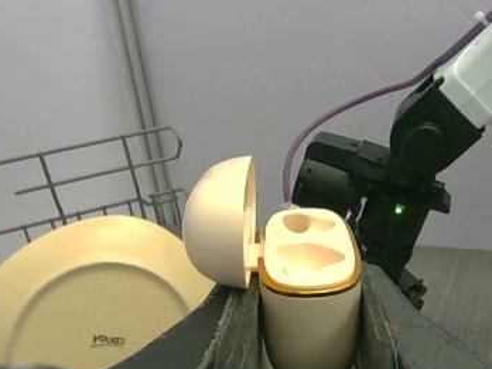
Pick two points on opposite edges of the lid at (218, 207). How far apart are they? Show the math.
Physical span ≈ 2.8 cm
Edge pixels: (217, 162), (222, 283)
Span in the image = sqrt((222 - 217)^2 + (283 - 162)^2) = 121 px
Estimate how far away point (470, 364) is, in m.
0.079
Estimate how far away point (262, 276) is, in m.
0.117
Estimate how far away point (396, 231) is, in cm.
48.2
